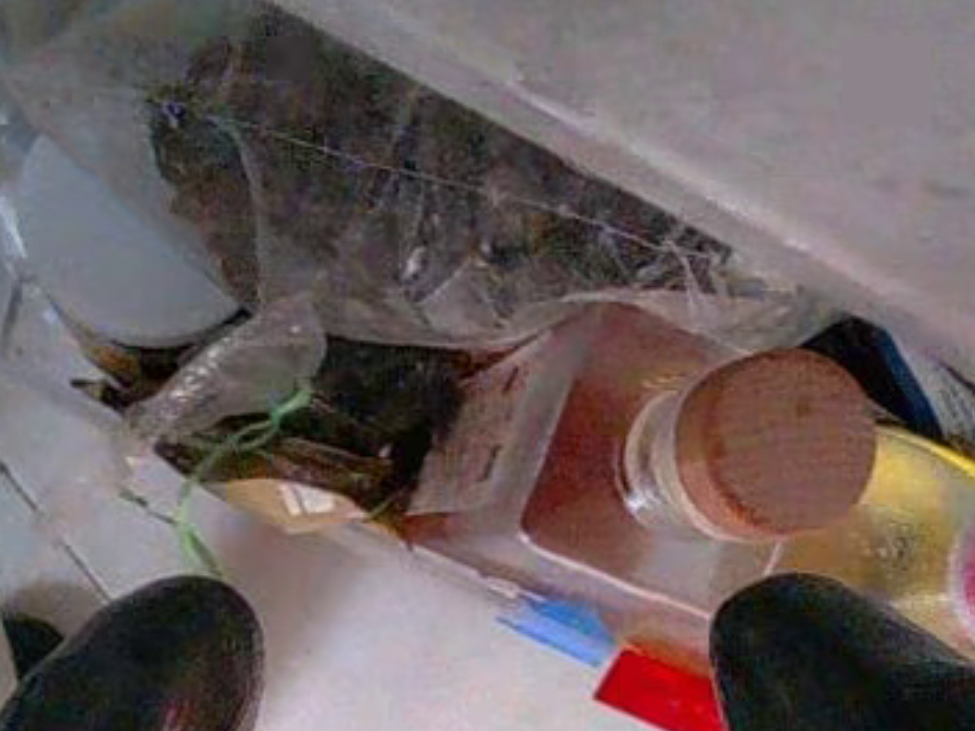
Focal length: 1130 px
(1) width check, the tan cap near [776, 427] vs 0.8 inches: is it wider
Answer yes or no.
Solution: yes
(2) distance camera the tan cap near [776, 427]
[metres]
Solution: approx. 0.189 metres
